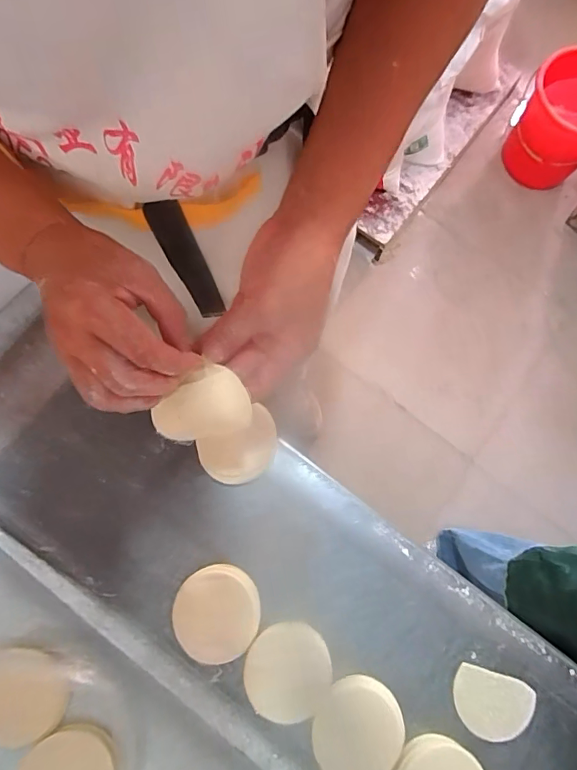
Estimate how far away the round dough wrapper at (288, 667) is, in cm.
45.4
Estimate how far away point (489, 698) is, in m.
0.468
